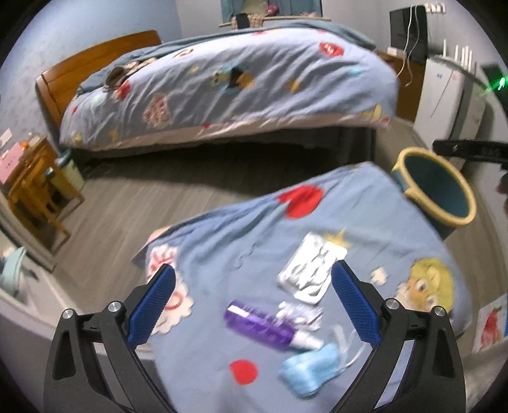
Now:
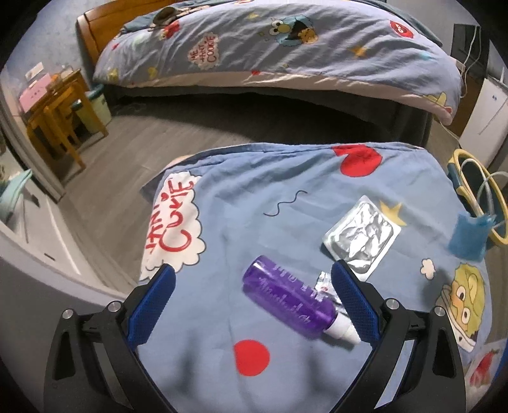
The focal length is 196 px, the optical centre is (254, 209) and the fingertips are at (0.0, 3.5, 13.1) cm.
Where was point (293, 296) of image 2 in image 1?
[260, 325]
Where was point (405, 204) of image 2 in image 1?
[349, 227]
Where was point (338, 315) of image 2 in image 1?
[297, 332]
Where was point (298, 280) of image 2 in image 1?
[262, 312]
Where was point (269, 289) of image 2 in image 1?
[244, 323]
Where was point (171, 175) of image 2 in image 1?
[154, 249]
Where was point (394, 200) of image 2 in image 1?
[337, 227]
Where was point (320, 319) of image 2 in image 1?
[283, 337]
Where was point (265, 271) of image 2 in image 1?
[238, 310]
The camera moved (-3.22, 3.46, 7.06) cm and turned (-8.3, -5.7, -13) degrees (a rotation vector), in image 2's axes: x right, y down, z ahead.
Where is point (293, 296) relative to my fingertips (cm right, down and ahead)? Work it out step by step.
In image 1: (260, 325)
Lens distortion: too large to triangulate
Depth by eye: about 14.7 cm
Right of the camera: about 3.2 cm
Down from the camera: about 7.1 cm
Offset = (right, down, depth) - fingertips = (3.2, 7.1, 14.7) - (0.0, 3.5, 13.1) = (3.2, 3.6, 1.6) cm
Would closing now pinch that exact spot? no
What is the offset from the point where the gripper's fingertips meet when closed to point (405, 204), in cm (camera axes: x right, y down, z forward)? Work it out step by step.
In image 1: (349, 227)
Lens distortion: too large to triangulate
Depth by eye: about 21.6 cm
Right of the camera: about 21.4 cm
Down from the camera: about -0.8 cm
Offset = (right, down, depth) - fingertips = (21.4, -0.8, 21.6) - (0.0, 3.5, 13.1) = (21.4, -4.3, 8.5) cm
Would closing now pinch that exact spot? no
